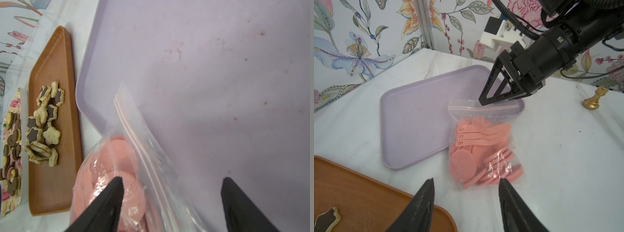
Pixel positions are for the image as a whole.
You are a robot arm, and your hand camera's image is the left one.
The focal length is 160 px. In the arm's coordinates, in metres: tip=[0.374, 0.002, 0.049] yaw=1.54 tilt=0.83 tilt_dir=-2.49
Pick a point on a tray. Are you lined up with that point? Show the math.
Tray: pixel (243, 63)
Spot straight below the gripper: (197, 174)
Offset right in the image ≈ 0.039 m
Offset up in the image ≈ 0.076 m
Image right, in the arm's axes = (cos(yaw), sin(yaw)) = (cos(1.54), sin(1.54)) = (0.031, 1.000)
Image up, in the arm's axes = (-sin(yaw), cos(yaw)) = (-1.000, 0.031)
Move = offset right × image right + offset up × image up = 0.039 × (0.031, 1.000) + 0.076 × (-1.000, 0.031) = (-0.075, 0.041) m
Target = tip + move = (0.374, 0.002) + (-0.075, 0.041) = (0.299, 0.043) m
Length of the move = √((-0.075)² + 0.041²) = 0.085 m
Lined up (within 0.02 m)? 0.085 ≥ 0.02, so no
